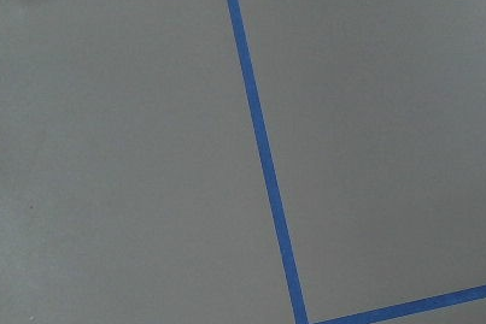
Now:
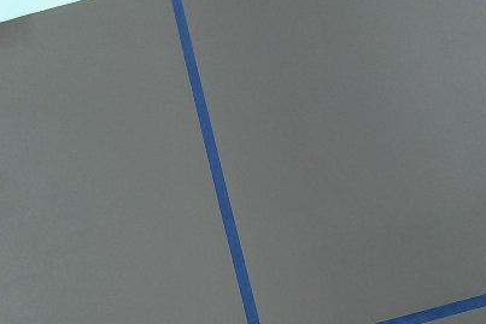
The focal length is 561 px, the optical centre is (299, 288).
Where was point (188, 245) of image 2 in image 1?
[230, 211]
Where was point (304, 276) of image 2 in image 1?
[349, 247]
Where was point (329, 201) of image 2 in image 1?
[378, 170]
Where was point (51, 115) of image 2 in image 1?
[91, 72]
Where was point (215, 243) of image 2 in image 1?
[257, 210]
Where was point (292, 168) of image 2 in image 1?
[340, 134]
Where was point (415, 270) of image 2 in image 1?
[466, 245]
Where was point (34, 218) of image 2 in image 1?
[73, 179]
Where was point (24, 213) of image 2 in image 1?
[63, 173]
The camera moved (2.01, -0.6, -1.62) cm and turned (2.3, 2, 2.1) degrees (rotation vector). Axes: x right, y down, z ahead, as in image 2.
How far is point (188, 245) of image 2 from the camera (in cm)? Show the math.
Match in image 1: (230, 211)
Lens distortion: small
With the camera's turn undone = (230, 211) rotated by (-2.3, -2, -2.1) degrees = (208, 236)
Shift in x = 208 − 188 = 20 px
Pixels from centre = 208 − 299 = -91 px
Depth = (focal length × move right − pixels from centre × move ahead) ÷ shift = (561 × 2.01 − (-91) × (-1.62)) ÷ 20 = (1127.61 − 147.42) ÷ 20 = 980.19 ÷ 20 = 49.0 cm
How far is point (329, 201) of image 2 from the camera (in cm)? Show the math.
Match in image 1: (378, 170)
Lens distortion: small
With the camera's turn undone = (378, 170) rotated by (-2.3, -2, -2.1) degrees = (354, 191)
Shift in x = 354 − 329 = 25 px
Pixels from centre = 354 − 299 = 55 px
Depth = (focal length × move right − pixels from centre × move ahead) ÷ shift = (561 × 2.01 − 55 × (-1.62)) ÷ 25 = (1127.61 − (-89.1)) ÷ 25 = 1216.71 ÷ 25 = 48.7 cm
